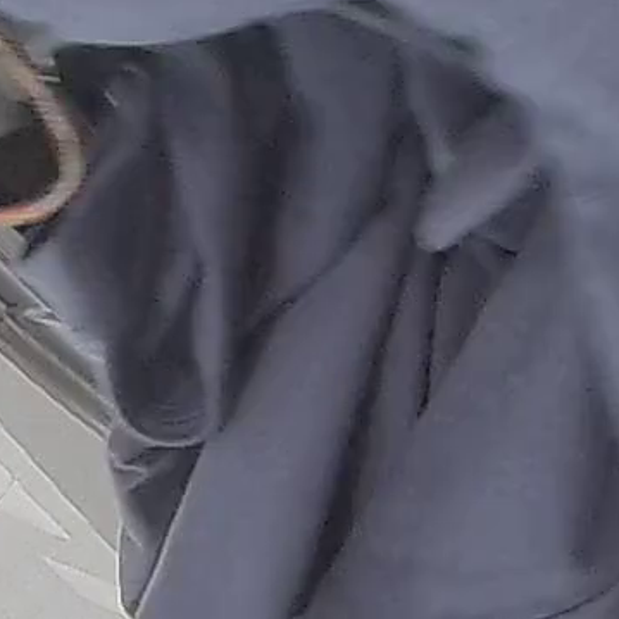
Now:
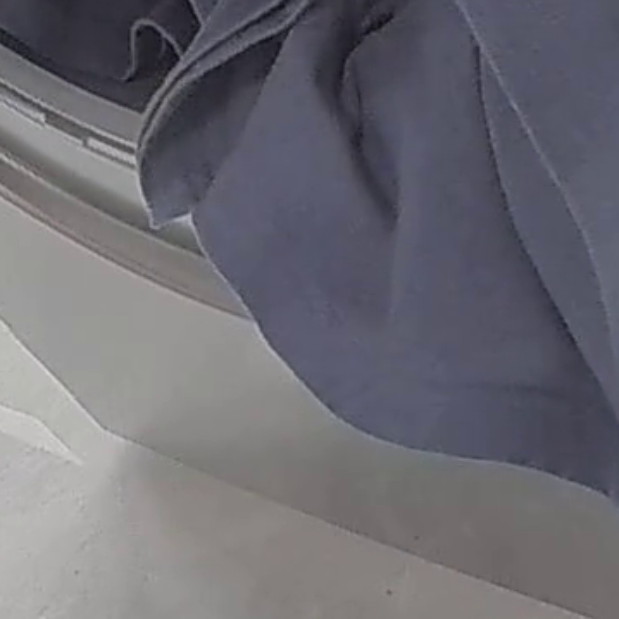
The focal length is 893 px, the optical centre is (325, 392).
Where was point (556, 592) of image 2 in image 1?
out of view
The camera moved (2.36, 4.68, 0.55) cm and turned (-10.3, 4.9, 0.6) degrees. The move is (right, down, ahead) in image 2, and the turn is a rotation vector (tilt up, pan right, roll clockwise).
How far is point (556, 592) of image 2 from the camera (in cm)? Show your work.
Same point in image 1: out of view, so can't triangulate
Estimated depth ~ 46.0 cm
